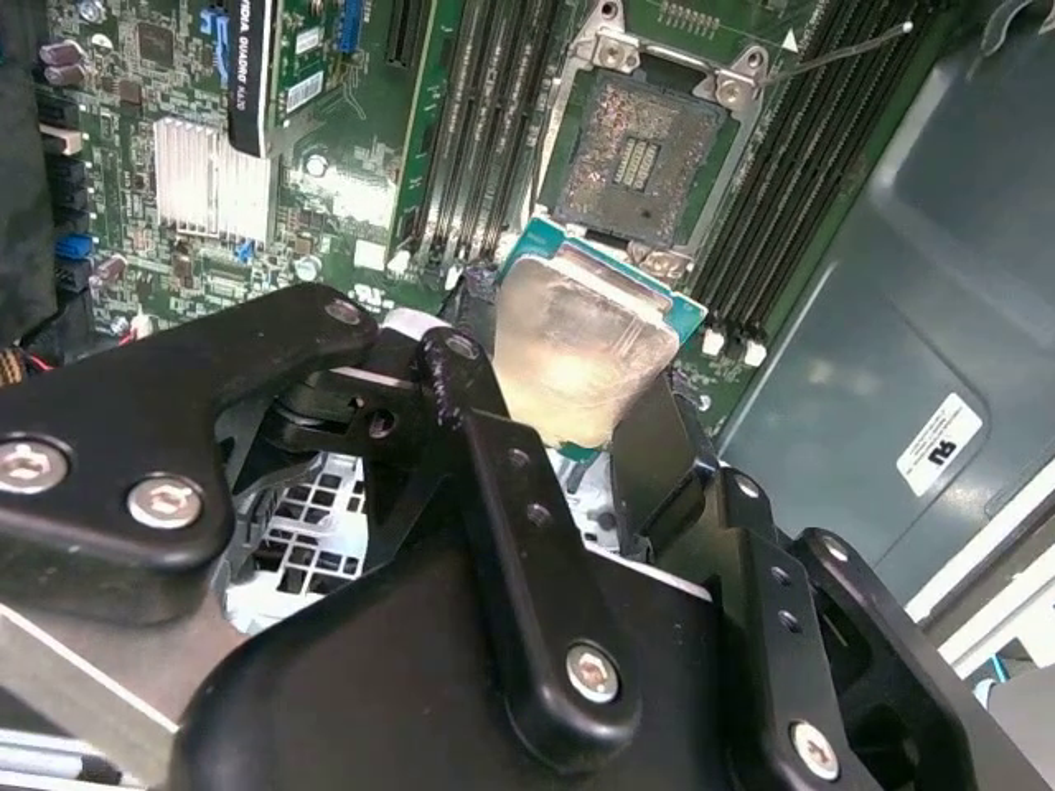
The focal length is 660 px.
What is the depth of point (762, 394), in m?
0.30
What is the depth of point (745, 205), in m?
0.26
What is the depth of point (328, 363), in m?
0.10
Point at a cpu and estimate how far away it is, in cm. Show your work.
Position in the image: (579, 340)
Endpoints: (494, 300), (643, 386)
Apparent size = √((643 - 494)² + (386 - 300)²) = 172 px
Real size ≈ 4.0 cm
Depth = focal length × real size / apparent size = 660 × 4.0 / 172 = 15.3 cm
